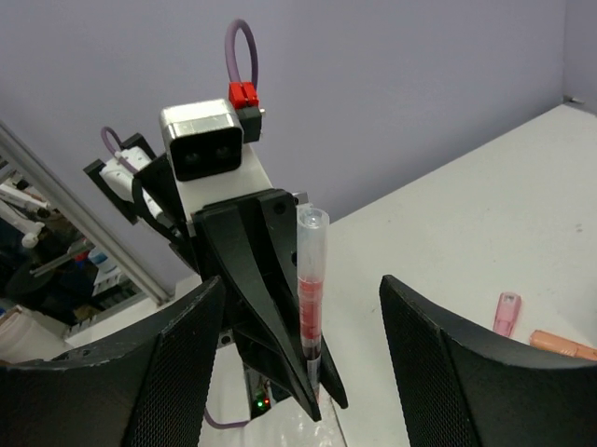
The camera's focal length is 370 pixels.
<question>Let me check the distance from the surface at (x=432, y=40) to the surface at (x=167, y=392). (in inches)</question>
<answer>30.9</answer>
<question>i need the depth for the surface at (x=206, y=382)
(in inches)</question>
<answer>4.7</answer>
<question>What depth does the camera see the surface at (x=143, y=149) at in inches?</question>
<answer>19.9</answer>
